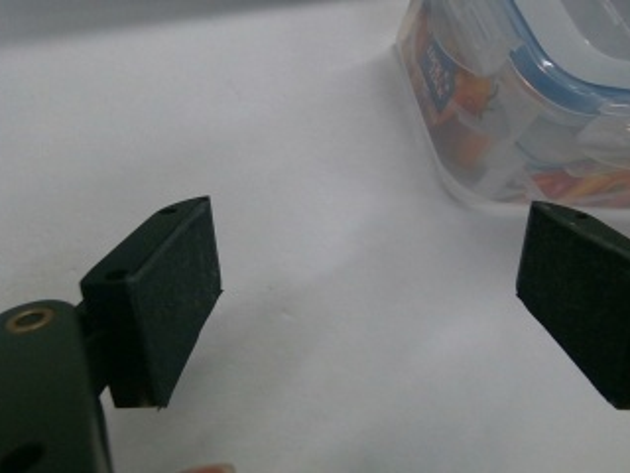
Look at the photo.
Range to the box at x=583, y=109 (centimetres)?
It's roughly 13.1cm from the lens.

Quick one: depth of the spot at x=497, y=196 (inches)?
7.1in or so.

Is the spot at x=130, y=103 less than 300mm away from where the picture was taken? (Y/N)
Y.

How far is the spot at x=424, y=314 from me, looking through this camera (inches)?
Its depth is about 5.7in.

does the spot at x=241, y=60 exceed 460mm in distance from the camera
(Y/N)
N.

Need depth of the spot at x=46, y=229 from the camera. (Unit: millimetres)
Close to 128mm.

